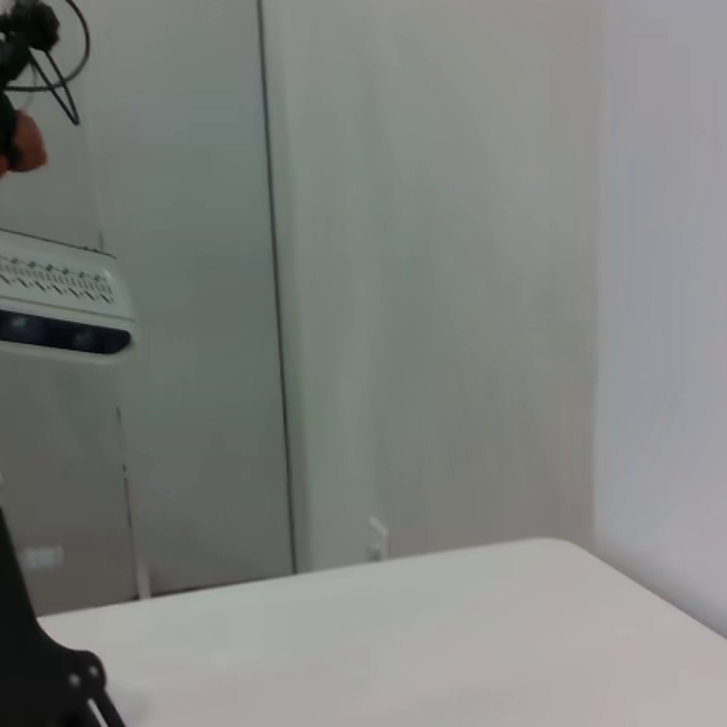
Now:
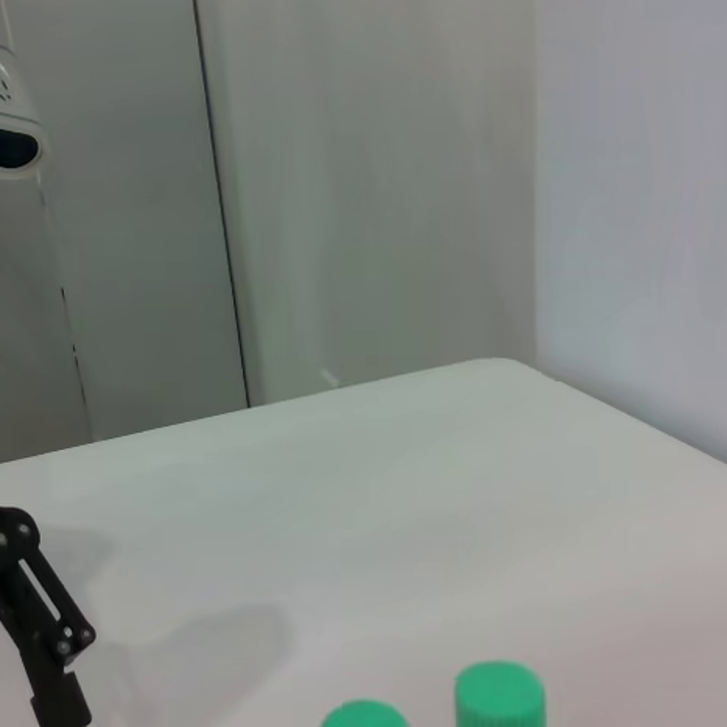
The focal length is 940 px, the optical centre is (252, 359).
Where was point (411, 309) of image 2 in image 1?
[465, 467]
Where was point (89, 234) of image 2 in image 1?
[152, 362]
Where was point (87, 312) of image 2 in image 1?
[143, 436]
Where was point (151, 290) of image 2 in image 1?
[206, 420]
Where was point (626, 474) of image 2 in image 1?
[679, 675]
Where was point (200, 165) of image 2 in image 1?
[263, 305]
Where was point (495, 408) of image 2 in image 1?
[549, 591]
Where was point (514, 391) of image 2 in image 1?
[568, 573]
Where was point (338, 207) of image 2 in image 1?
[397, 360]
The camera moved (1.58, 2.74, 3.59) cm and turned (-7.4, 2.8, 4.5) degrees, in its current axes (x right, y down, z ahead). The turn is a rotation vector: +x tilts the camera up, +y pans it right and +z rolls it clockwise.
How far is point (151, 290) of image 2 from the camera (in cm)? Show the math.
In image 1: (206, 420)
Lens distortion: small
With the camera's turn undone = (206, 420) rotated by (7.4, -2.8, -4.5) degrees = (160, 304)
Parallax in y = 304 - 290 = 14 px
Pixels from centre = 304 - 359 = -55 px
Depth = (focal length * move down - pixels from centre * move ahead) / parallax = (940 * 2.74 - (-55) * 3.59) / 14 = (2575.6 - (-197.45)) / 14 = 2773.05 / 14 = 198.1 cm
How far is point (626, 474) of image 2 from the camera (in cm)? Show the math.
In image 1: (679, 675)
Lens distortion: small
With the camera's turn undone = (679, 675) rotated by (7.4, -2.8, -4.5) degrees = (630, 509)
Parallax in y = 509 - 474 = 35 px
Pixels from centre = 509 - 359 = 150 px
Depth = (focal length * move down - pixels from centre * move ahead) / parallax = (940 * 2.74 - 150 * 3.59) / 35 = (2575.6 - 538.5) / 35 = 2037.1 / 35 = 58.2 cm
